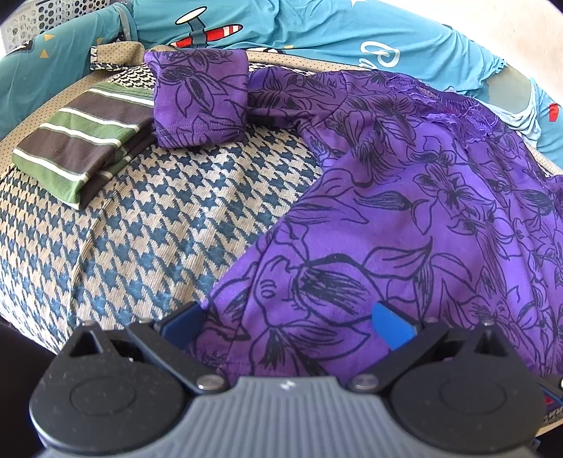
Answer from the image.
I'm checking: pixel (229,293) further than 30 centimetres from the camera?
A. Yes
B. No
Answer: B
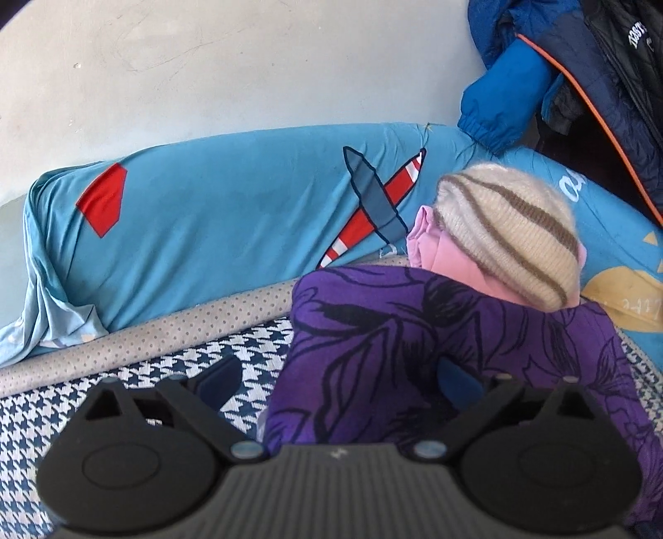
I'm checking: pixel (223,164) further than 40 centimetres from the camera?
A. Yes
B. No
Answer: B
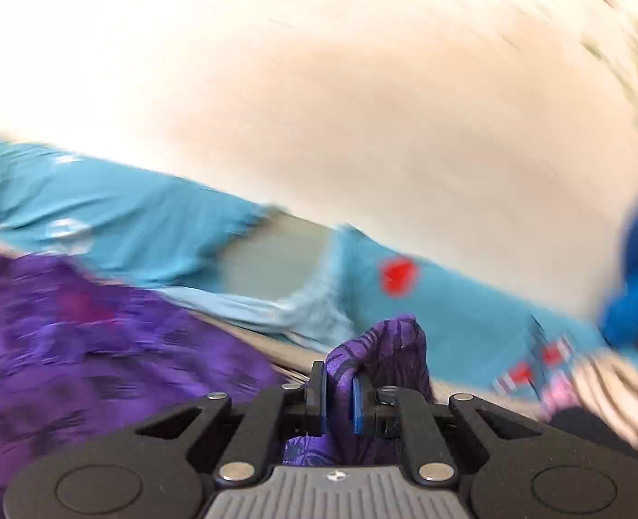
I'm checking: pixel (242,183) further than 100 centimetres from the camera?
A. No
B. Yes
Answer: A
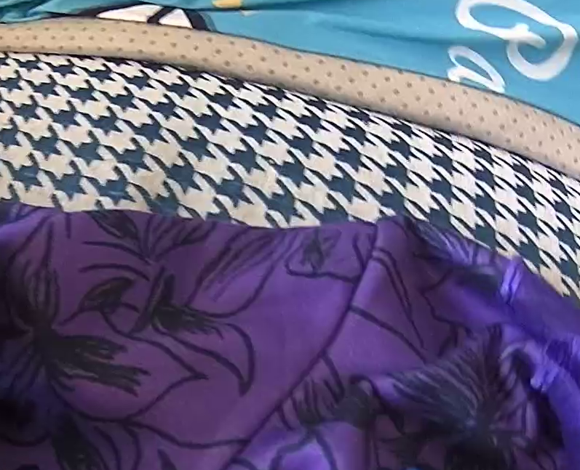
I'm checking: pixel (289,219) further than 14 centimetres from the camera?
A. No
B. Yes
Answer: B
